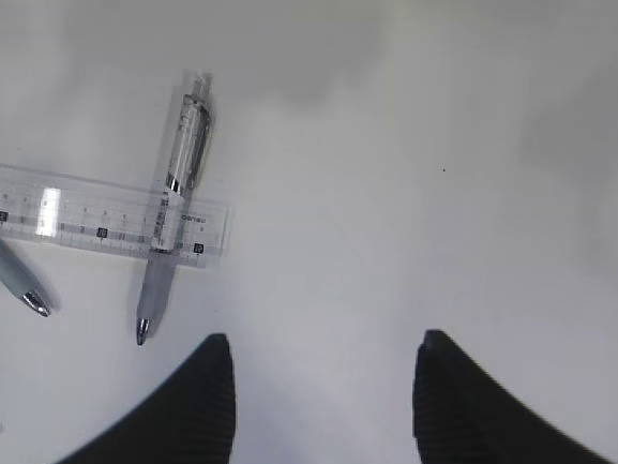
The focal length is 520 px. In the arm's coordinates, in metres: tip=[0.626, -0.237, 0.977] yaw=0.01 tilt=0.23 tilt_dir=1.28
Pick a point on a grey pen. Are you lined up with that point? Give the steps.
Grey pen: at (0, 259)
Spot straight below the gripper: (294, 215)
Error right in the image: about -0.155 m
Error up in the image: about -0.020 m
Image right, in the arm's axes = (cos(yaw), sin(yaw)) = (cos(0.01), sin(0.01)) = (1.000, 0.010)
Image up, in the arm's axes = (-sin(yaw), cos(yaw)) = (-0.010, 1.000)
Move = error right * image right + error up * image up = -0.155 * (1.000, 0.010) + (-0.020) * (-0.010, 1.000) = (-0.155, -0.022) m
Target = tip + move = (0.626, -0.237) + (-0.155, -0.022) = (0.471, -0.259) m
Distance to move = sqrt((-0.155)^2 + (-0.022)^2) = 0.157 m
Lined up (within 0.02 m)? 0.157 >= 0.02, so no
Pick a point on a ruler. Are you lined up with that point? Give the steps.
Ruler: at (70, 211)
Spot straight below the gripper: (294, 215)
Error right in the image: about -0.120 m
Error up in the image: about 0.004 m
Image right, in the arm's axes = (cos(yaw), sin(yaw)) = (cos(0.01), sin(0.01)) = (1.000, 0.010)
Image up, in the arm's axes = (-sin(yaw), cos(yaw)) = (-0.010, 1.000)
Move = error right * image right + error up * image up = -0.120 * (1.000, 0.010) + 0.004 * (-0.010, 1.000) = (-0.120, 0.003) m
Target = tip + move = (0.626, -0.237) + (-0.120, 0.003) = (0.506, -0.234) m
Distance to move = sqrt((-0.120)^2 + 0.003^2) = 0.120 m
Lined up (within 0.02 m)? 0.120 >= 0.02, so no
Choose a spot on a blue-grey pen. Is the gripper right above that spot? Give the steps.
Blue-grey pen: at (195, 118)
Spot straight below the gripper: (294, 215)
Error right in the image: about -0.052 m
Error up in the image: about 0.054 m
Image right, in the arm's axes = (cos(yaw), sin(yaw)) = (cos(0.01), sin(0.01)) = (1.000, 0.010)
Image up, in the arm's axes = (-sin(yaw), cos(yaw)) = (-0.010, 1.000)
Move = error right * image right + error up * image up = -0.052 * (1.000, 0.010) + 0.054 * (-0.010, 1.000) = (-0.053, 0.053) m
Target = tip + move = (0.626, -0.237) + (-0.053, 0.053) = (0.573, -0.184) m
Distance to move = sqrt((-0.053)^2 + 0.053^2) = 0.075 m
Lined up (within 0.02 m)? 0.075 >= 0.02, so no
